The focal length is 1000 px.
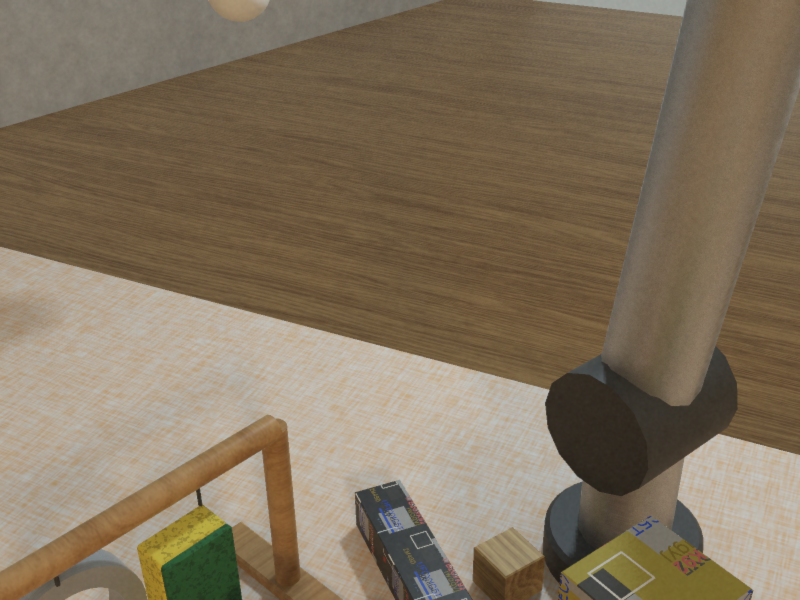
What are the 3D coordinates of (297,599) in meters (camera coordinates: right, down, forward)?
(-0.081, 0.238, 0.790)

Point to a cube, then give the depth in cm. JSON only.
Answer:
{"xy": [508, 567], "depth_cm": 77.9}

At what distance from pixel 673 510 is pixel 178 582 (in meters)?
0.386

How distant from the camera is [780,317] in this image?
2505 mm

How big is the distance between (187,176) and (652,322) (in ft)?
9.146

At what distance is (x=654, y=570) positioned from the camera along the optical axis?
0.546 m

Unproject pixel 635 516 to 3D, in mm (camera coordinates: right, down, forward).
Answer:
(182, 167, 768)

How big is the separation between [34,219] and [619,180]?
1.836 metres

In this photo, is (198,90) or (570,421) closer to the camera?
(570,421)

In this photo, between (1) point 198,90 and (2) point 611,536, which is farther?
(1) point 198,90

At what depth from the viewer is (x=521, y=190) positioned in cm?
316.2

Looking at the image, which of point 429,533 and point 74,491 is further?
point 74,491

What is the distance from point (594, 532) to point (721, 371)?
16.6 centimetres

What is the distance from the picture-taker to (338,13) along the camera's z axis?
465.8 cm

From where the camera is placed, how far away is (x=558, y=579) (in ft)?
2.660

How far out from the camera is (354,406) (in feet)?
3.358

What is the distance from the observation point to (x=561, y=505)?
2.773ft

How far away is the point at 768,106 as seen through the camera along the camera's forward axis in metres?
0.572
